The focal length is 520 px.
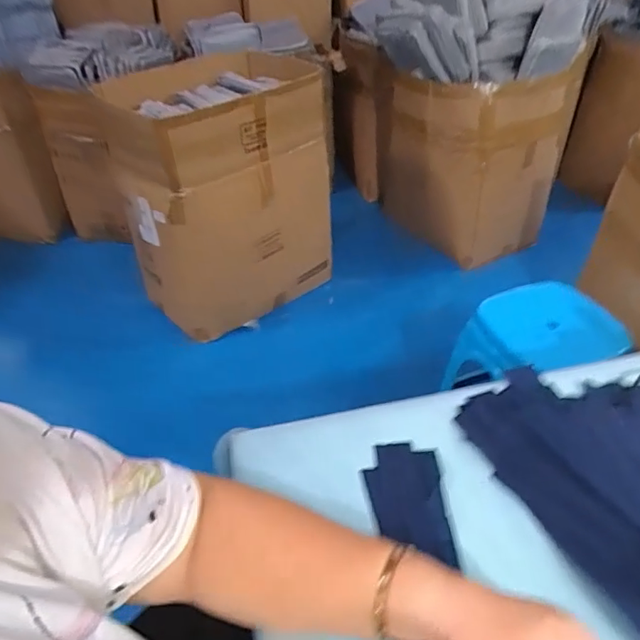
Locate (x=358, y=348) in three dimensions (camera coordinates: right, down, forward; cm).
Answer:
(13.6, 10.0, 185.8)

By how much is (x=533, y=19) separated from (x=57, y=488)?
1.93 metres

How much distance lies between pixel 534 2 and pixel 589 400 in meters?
1.86

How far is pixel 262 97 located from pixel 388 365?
0.96 metres

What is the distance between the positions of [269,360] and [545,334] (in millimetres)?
925

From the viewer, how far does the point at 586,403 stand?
22.72 inches

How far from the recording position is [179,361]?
6.260 feet

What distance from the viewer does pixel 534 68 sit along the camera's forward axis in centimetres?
171.0

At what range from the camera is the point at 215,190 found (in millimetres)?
1466

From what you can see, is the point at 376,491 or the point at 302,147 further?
the point at 302,147

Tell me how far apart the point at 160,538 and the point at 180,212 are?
122.1cm

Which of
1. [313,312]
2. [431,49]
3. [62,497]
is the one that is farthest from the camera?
[313,312]

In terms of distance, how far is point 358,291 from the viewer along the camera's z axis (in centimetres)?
201.3

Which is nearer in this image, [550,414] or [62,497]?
[62,497]

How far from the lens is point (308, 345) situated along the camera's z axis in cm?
183.1

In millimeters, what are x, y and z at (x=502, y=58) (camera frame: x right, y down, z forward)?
(602, -862, 1718)

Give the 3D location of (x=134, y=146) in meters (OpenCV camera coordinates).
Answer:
(-0.485, -0.453, 1.362)

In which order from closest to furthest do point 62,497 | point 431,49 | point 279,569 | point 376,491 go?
point 62,497
point 279,569
point 376,491
point 431,49

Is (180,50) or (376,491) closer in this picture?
(376,491)

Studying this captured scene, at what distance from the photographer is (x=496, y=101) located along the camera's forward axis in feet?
5.56

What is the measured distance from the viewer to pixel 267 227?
163.4 cm

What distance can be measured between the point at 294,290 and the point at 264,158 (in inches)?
20.69

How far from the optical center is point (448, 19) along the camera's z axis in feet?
5.17
